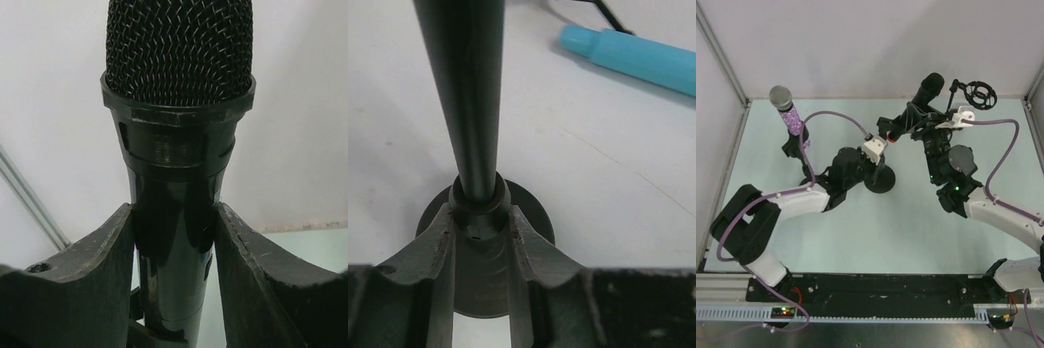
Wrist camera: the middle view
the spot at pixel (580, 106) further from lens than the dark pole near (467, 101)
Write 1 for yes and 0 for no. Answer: 1
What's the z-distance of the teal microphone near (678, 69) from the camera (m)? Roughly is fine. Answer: 0.28 meters or so.
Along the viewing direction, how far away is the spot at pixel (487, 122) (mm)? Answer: It's roughly 69 millimeters from the lens.
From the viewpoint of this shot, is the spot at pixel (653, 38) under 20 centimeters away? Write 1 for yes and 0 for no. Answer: 0
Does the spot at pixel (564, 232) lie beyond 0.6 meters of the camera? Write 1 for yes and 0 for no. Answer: 0
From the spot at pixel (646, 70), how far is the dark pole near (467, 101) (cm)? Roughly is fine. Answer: It comes to 27 centimeters.
